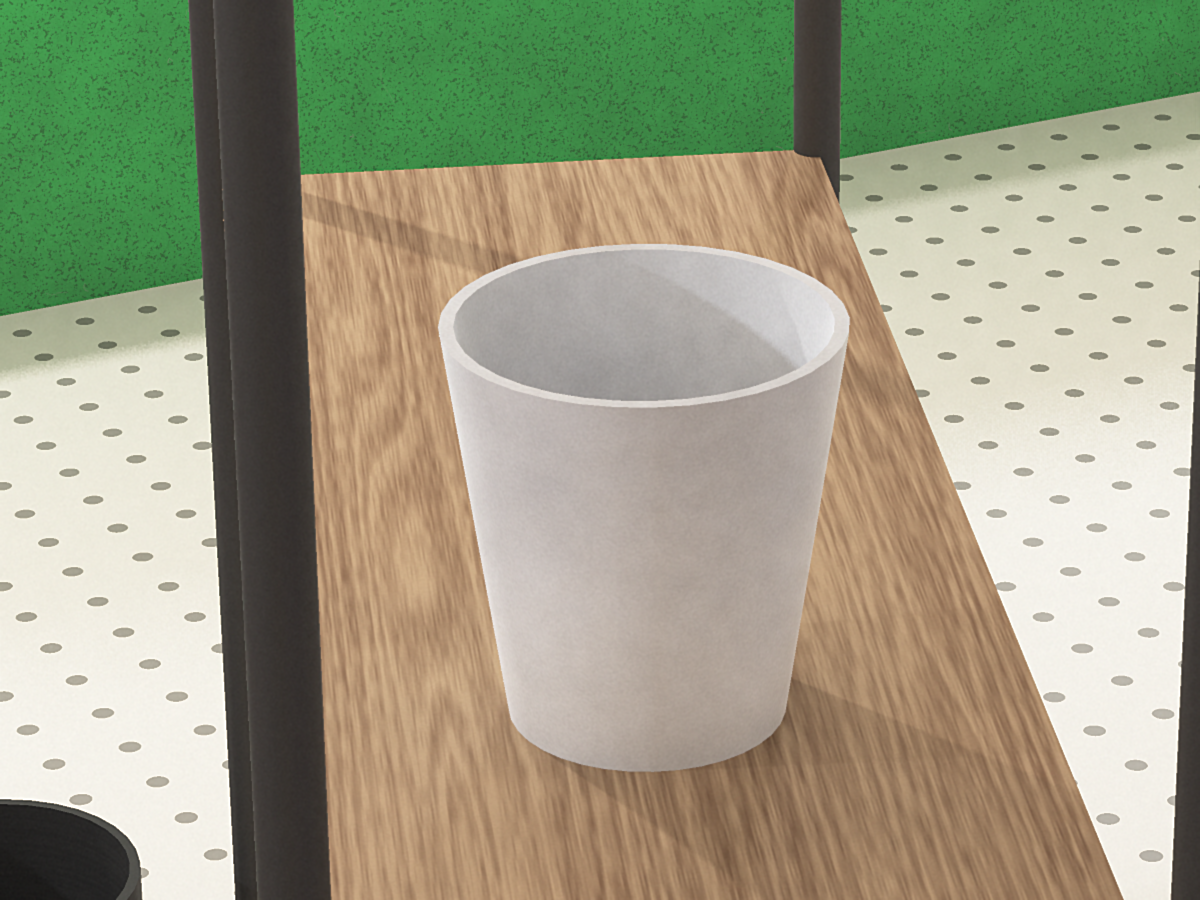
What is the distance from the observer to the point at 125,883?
132.5cm

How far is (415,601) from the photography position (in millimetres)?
1013

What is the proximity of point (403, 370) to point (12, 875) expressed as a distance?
29.5cm

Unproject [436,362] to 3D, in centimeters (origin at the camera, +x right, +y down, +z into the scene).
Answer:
(-4.0, -2.1, 112.9)

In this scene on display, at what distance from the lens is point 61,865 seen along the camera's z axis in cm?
134.7

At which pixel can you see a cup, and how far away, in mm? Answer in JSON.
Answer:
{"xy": [645, 499], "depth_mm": 906}

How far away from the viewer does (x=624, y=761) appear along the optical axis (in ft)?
3.089

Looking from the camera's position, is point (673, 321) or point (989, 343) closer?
point (673, 321)

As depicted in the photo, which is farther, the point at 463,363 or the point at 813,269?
the point at 813,269

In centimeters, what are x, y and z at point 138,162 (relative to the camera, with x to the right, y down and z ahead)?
(-18.6, -11.6, 187.9)

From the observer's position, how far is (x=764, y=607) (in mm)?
932

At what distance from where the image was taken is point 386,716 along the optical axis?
96.5cm

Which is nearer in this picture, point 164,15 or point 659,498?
point 659,498

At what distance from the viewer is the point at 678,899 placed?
89.6 cm

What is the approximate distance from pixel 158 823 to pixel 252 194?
30.86 inches

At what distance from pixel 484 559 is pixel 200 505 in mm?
783

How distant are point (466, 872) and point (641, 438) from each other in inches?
3.60

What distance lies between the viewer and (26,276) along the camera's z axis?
1.877m
